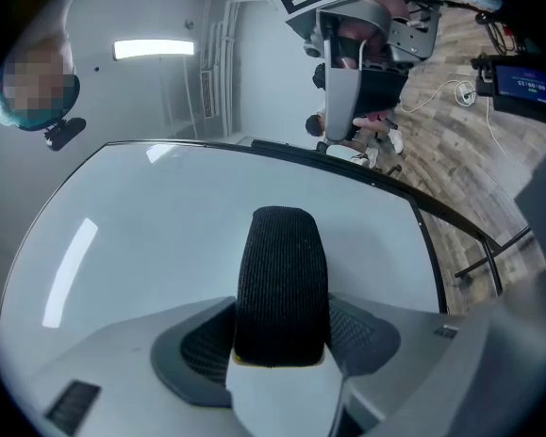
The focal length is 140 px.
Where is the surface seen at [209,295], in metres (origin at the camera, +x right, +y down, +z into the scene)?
(-0.056, 0.067, 0.110)

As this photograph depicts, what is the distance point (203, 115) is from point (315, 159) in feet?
11.227

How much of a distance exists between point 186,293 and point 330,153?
4.817 ft

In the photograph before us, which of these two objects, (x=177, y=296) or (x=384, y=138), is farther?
(x=384, y=138)

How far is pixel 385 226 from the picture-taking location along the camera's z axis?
6.36 inches

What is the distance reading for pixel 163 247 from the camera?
11.9cm

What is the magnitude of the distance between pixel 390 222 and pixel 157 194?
325mm

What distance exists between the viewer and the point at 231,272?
0.365 feet

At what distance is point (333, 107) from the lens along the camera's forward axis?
0.369 feet

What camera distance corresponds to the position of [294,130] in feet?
9.137

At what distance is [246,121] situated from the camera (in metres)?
2.916

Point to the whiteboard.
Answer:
(139, 240)

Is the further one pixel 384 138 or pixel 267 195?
pixel 384 138

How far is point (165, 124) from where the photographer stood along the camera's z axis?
196.2 cm

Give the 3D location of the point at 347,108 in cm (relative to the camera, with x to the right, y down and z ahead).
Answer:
(7.0, -10.7, 10.8)

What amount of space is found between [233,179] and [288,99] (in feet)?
10.656

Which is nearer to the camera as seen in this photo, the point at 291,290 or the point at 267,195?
the point at 291,290

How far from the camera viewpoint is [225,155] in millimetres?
227
